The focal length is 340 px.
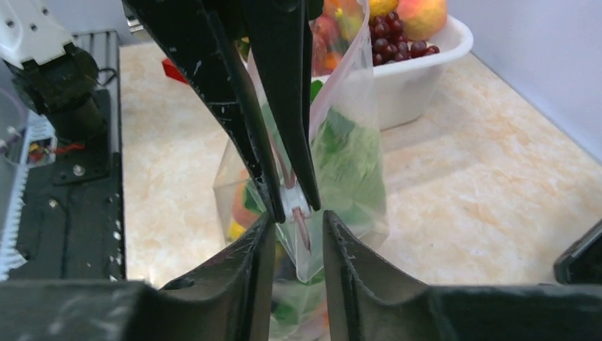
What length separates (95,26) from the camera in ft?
2.32

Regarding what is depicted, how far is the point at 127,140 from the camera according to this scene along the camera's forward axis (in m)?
0.52

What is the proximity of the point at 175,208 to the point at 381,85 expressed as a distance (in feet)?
1.03

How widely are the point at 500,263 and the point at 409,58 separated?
294mm

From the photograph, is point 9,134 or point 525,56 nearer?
point 9,134

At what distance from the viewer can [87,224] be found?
1.390ft

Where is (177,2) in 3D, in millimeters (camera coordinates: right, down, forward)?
(-30, -40, 81)

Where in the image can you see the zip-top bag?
(353, 169)

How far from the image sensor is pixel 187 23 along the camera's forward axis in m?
0.09

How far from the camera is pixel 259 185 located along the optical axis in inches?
4.65

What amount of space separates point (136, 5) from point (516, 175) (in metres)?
0.56

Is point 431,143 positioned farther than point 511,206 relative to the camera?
Yes

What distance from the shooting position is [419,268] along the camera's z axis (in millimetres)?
404

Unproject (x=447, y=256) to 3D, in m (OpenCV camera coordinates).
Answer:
(0.182, 0.107, 0.414)

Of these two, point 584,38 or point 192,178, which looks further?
point 584,38

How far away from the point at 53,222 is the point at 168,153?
0.17 meters

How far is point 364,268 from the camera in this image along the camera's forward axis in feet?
0.28

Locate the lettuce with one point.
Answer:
(344, 150)

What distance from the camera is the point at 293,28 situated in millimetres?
90
